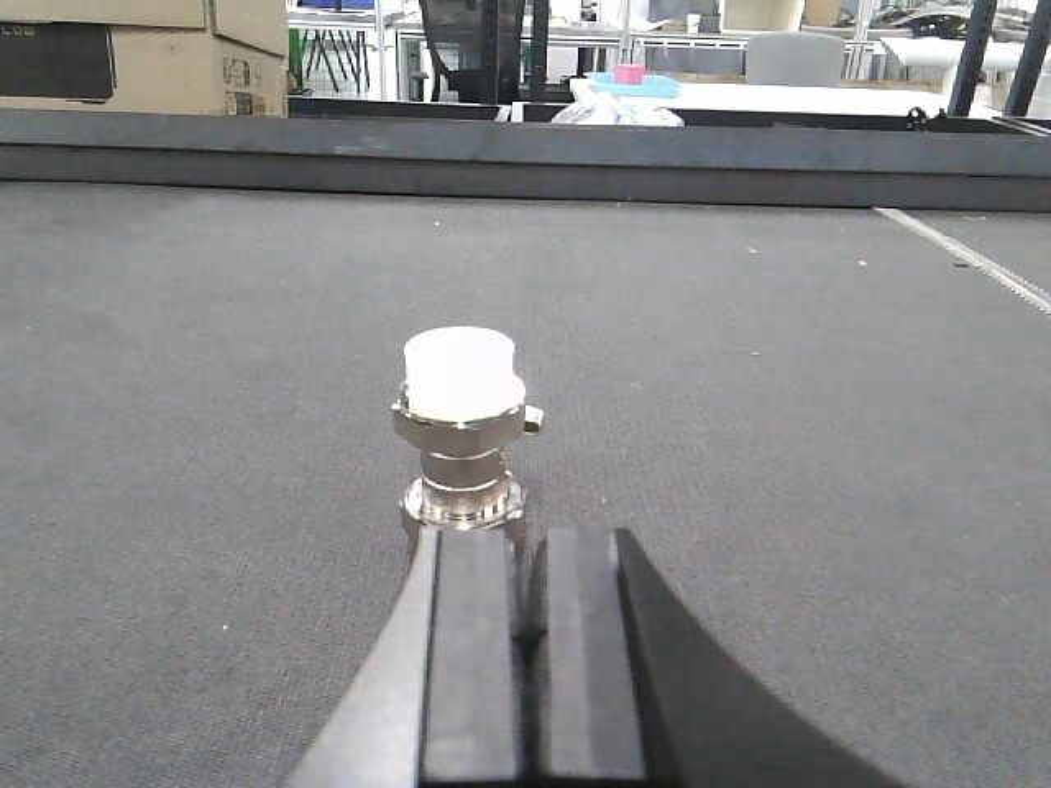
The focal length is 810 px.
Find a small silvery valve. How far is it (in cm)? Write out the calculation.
Location: (462, 409)
Edge pixels: (396, 428), (519, 436)
Size in the image = √((519 - 396)² + (436 - 428)²) = 123 px
Real size ≈ 4.5 cm
Distance = focal length · real size / size in the image = 810 · 4.5 / 123 = 29.6 cm
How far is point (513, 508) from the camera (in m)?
0.33
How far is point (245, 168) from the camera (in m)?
0.89
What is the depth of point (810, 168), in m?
0.91
